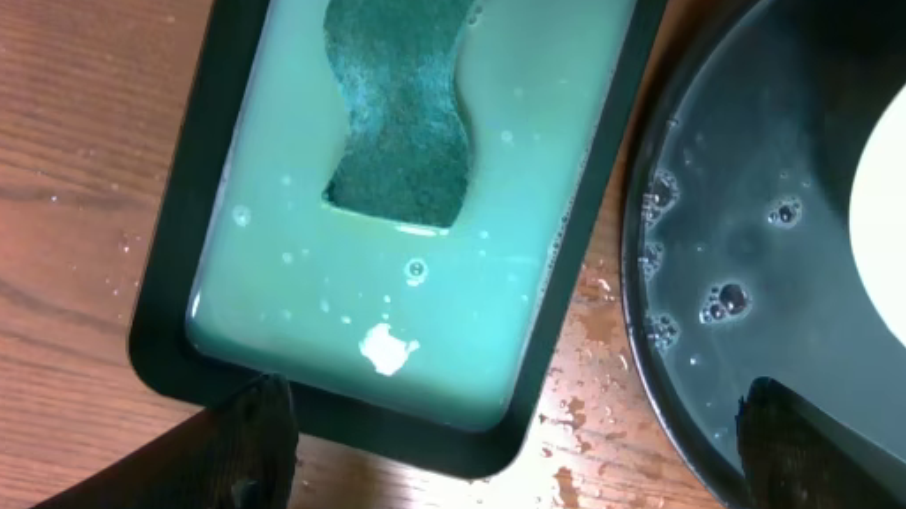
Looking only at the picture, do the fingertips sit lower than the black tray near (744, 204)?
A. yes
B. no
A
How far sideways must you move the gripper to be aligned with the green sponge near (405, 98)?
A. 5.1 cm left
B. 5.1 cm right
A
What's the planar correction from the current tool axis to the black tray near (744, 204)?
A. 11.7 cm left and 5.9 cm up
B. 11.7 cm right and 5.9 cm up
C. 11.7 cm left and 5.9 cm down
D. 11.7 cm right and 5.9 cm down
D
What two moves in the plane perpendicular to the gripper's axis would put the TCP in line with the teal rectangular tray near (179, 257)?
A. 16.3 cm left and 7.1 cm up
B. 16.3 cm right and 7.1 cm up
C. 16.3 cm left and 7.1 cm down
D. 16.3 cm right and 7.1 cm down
C
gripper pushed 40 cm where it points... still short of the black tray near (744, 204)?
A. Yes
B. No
B
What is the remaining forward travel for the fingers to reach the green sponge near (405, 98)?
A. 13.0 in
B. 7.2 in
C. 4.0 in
B
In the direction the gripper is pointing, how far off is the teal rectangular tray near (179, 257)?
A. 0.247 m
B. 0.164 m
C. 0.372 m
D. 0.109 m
B
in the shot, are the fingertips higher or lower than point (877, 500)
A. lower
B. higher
B
